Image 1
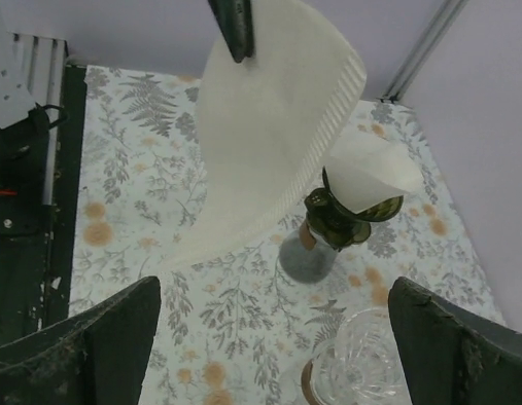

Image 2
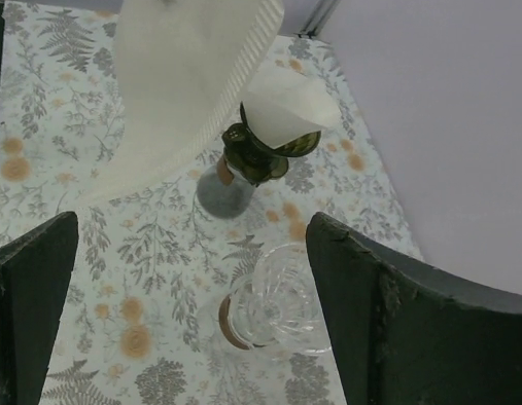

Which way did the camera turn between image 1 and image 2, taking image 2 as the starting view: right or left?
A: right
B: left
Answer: B: left
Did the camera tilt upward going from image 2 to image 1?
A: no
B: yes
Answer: B: yes
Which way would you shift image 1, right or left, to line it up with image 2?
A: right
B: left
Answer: B: left
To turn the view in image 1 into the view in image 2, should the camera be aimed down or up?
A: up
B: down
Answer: B: down
